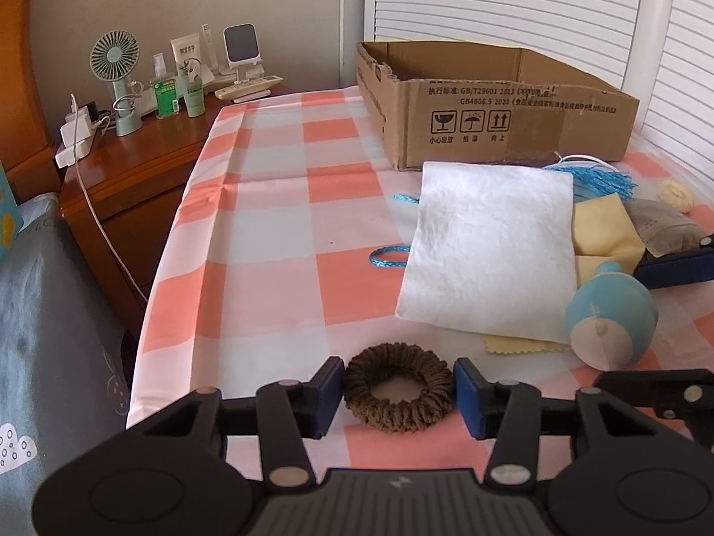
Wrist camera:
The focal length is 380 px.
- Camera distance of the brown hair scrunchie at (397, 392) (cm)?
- 15.7 cm
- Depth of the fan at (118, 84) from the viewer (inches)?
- 19.2 in
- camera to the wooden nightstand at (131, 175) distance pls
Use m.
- 0.435 m
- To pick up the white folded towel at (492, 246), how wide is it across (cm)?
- 9.4 cm
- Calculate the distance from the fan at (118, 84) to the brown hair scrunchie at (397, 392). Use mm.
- 740 mm
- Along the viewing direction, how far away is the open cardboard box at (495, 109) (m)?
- 0.275 m
